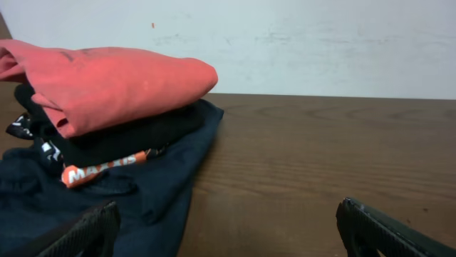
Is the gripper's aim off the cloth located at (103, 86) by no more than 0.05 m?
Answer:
no
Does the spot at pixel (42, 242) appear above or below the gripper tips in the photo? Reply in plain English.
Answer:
In the photo, the spot at pixel (42, 242) is below the gripper tips.
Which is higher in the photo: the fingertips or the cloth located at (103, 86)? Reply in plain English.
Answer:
The cloth located at (103, 86) is higher in the photo.
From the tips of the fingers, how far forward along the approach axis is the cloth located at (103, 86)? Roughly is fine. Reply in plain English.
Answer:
In the pointing direction, the distance still to close between the jaws and the cloth located at (103, 86) is 0.14 m.
